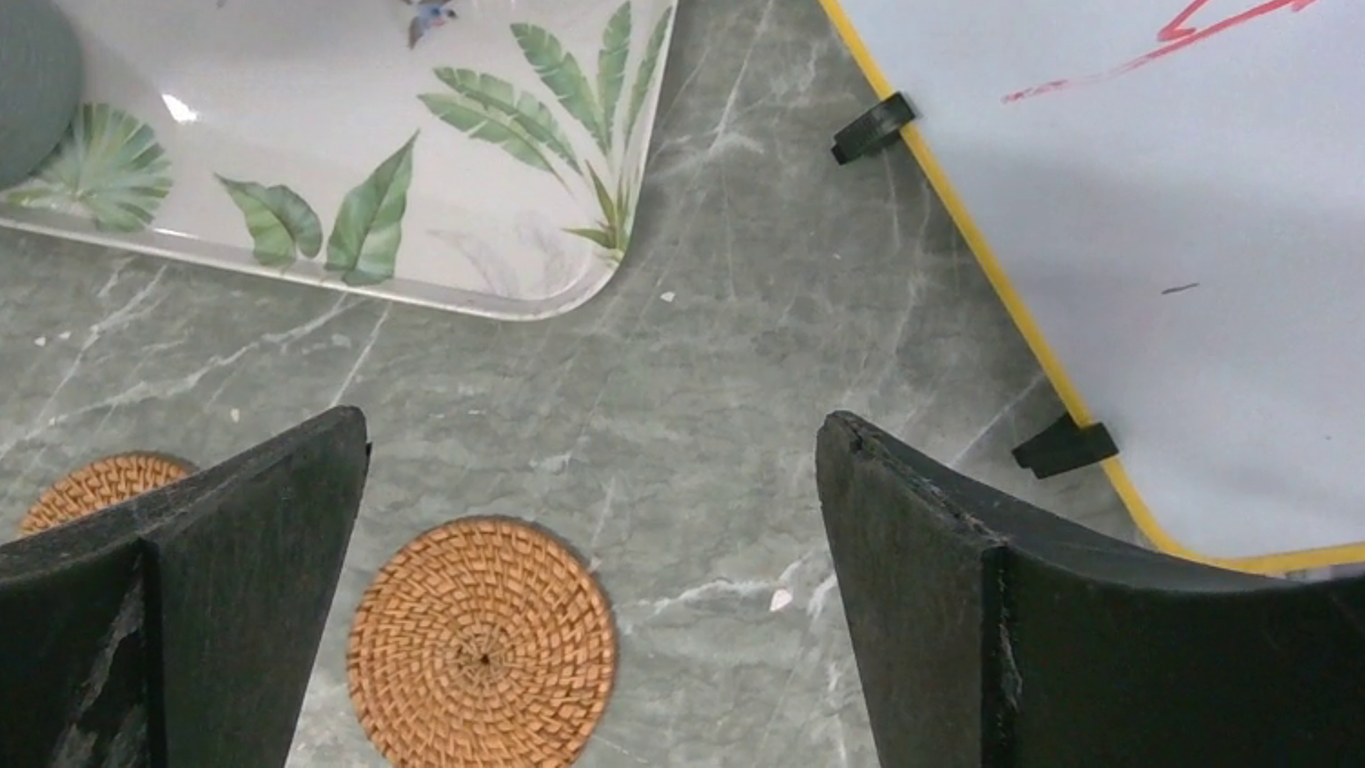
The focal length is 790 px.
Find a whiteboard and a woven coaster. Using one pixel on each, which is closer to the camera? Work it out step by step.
Whiteboard: at (1122, 40), depth ~ 26.1 cm
Woven coaster: at (480, 636), depth ~ 31.7 cm
Compare the depths: 26.1 < 31.7
Closer to the camera: whiteboard
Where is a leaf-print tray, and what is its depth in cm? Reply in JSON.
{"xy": [363, 122], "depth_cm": 34.6}
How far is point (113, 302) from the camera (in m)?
0.342
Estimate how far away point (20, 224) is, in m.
0.327
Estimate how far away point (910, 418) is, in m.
0.333
